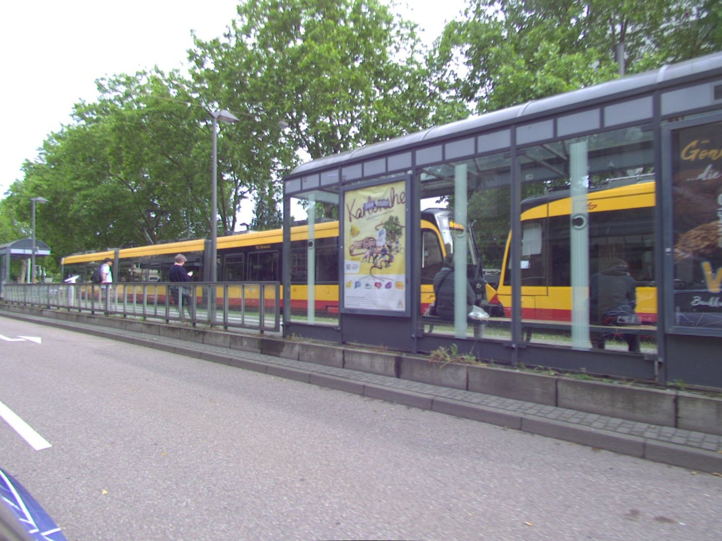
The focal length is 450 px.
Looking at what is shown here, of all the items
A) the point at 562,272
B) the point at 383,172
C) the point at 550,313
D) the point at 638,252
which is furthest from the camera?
the point at 550,313

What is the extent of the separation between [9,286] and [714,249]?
27.8 meters

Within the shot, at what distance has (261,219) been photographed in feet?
180

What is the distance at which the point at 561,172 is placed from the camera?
6.35 metres

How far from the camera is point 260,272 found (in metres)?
22.2

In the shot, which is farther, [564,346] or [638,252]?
[564,346]

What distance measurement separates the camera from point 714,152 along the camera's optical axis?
3744mm

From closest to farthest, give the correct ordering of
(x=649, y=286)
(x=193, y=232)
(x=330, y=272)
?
(x=649, y=286)
(x=330, y=272)
(x=193, y=232)

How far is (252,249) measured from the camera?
60.1ft

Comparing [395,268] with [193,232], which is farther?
[193,232]

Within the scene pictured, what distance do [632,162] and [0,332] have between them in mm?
17407

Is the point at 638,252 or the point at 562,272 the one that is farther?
the point at 562,272

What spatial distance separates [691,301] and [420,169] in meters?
3.28

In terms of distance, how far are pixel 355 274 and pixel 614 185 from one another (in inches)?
270

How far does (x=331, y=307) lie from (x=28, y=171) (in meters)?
52.2

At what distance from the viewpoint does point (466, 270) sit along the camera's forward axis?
534 centimetres

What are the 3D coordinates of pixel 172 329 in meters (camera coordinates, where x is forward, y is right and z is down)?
(9.99, -4.13, 1.26)

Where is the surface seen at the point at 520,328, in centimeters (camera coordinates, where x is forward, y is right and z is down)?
(493, 176, 62)

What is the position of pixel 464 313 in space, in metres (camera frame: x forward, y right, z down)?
(5.38, 1.25, 0.51)

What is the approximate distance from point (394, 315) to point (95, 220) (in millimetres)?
38115

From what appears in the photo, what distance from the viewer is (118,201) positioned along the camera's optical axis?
3935 cm

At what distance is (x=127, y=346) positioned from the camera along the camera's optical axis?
10.4m

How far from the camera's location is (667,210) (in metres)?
3.92
